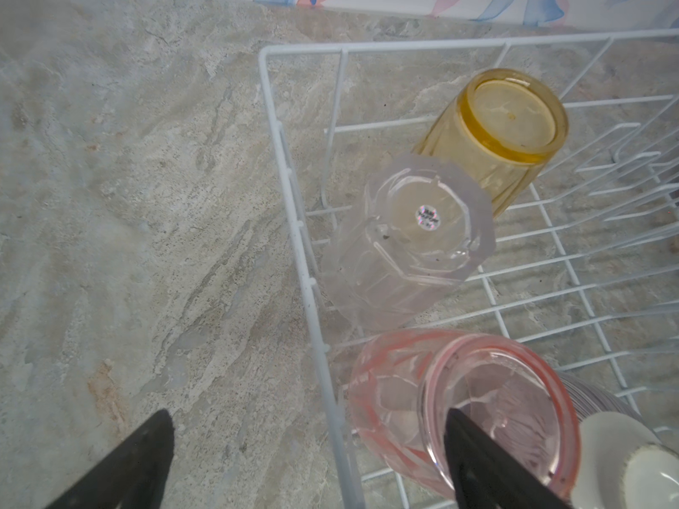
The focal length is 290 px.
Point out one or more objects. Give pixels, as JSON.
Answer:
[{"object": "inverted pink tumbler", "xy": [392, 397]}]

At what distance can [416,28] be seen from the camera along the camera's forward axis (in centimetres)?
36.8

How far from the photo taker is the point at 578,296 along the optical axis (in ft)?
0.944

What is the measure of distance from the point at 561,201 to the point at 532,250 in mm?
70

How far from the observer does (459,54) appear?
0.367 metres

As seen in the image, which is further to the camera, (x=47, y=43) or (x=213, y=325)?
(x=47, y=43)

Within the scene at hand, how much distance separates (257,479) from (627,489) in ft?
0.655

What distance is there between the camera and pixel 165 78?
272 millimetres

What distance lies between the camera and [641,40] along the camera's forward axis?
17.50 inches

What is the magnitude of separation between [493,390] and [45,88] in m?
0.412

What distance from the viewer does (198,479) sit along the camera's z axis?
0.580 ft

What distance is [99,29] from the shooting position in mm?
276

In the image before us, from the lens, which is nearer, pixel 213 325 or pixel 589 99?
pixel 213 325

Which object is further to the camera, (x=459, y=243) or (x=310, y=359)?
(x=310, y=359)

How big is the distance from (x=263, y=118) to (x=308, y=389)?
239 mm

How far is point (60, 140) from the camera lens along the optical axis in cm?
22.9

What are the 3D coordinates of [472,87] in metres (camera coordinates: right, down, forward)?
(0.076, -0.091, 0.179)

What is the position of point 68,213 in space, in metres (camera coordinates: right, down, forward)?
(-0.224, -0.032, 0.212)
